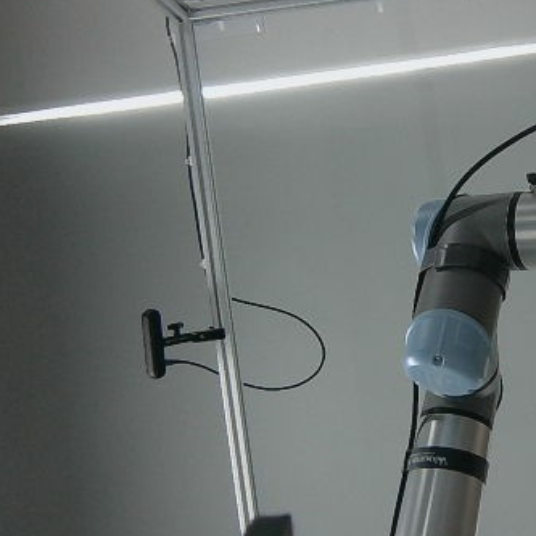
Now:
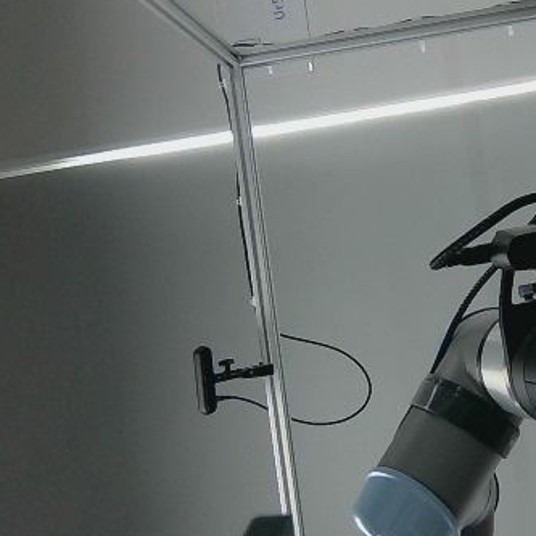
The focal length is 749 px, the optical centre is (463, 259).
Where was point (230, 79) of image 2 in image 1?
[180, 34]
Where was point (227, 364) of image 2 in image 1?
[177, 328]
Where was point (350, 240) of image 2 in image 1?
[302, 205]
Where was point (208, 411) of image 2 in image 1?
[156, 375]
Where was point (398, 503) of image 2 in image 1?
moved
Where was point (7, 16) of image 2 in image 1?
out of view
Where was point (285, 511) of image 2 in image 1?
[238, 475]
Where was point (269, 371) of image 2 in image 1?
[220, 335]
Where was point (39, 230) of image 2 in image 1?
out of view
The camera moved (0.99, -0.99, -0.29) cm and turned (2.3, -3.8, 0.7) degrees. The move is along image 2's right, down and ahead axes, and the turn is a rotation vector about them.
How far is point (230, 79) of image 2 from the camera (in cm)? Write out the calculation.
Match in image 1: (180, 34)
Lens distortion: small
Corrected for the turn = (180, 34) rotated by (-2.3, 3.8, -0.7) degrees = (236, 74)
Parallax in x = 236 - 230 = 6 px, too small to triangulate
Depth: about 143.4 cm
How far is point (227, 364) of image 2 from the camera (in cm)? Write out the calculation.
Match in image 1: (177, 328)
Lens distortion: small
Corrected for the turn = (177, 328) rotated by (-2.3, 3.8, -0.7) degrees = (232, 360)
Parallax in x = 232 - 227 = 5 px, too small to triangulate
Depth: about 145.2 cm
